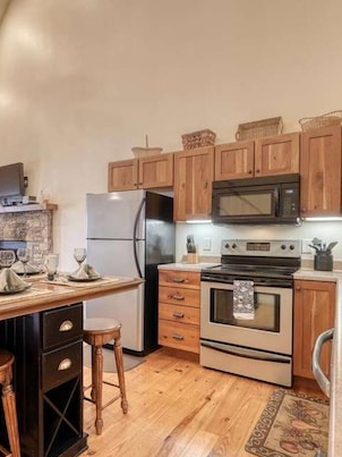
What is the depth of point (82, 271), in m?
2.010
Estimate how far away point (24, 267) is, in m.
2.184
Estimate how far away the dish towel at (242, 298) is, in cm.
269.5
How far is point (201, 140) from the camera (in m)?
3.330
